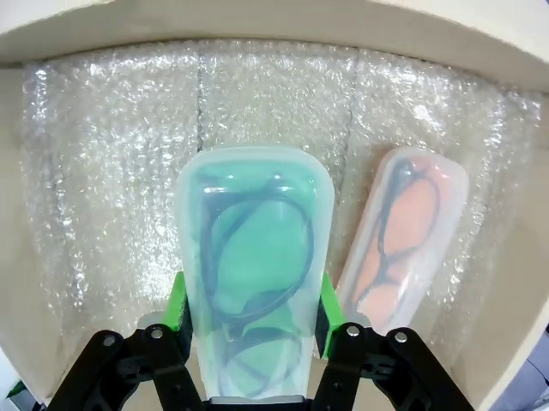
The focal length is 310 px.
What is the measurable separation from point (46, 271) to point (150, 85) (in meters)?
0.164

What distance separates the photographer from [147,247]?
20.9cm

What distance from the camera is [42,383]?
16.9 centimetres

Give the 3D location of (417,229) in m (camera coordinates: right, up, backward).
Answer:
(0.091, -0.011, -0.185)

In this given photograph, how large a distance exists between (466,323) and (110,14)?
12.12 inches

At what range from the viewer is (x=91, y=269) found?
216 mm

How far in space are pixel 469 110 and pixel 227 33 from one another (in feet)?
0.510

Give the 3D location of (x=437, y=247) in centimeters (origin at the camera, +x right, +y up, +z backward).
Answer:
(11.1, -2.5, -19.0)

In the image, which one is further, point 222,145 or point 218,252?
point 222,145

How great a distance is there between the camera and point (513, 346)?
156mm

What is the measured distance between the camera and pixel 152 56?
0.156 meters

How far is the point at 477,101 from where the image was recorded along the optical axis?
0.164 m

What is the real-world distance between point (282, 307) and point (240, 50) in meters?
0.135

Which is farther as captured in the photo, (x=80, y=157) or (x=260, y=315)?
(x=80, y=157)

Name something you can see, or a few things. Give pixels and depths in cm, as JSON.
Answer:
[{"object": "bubble wrap", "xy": [111, 171], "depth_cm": 18.7}, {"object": "pink eyeglass case", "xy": [404, 232], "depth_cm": 18.5}, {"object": "mint green case", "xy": [253, 266], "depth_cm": 11.5}]

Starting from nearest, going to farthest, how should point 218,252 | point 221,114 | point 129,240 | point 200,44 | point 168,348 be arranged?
point 168,348 → point 218,252 → point 200,44 → point 221,114 → point 129,240

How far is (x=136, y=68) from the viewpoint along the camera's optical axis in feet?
0.521

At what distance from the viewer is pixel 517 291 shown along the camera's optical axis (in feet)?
0.534
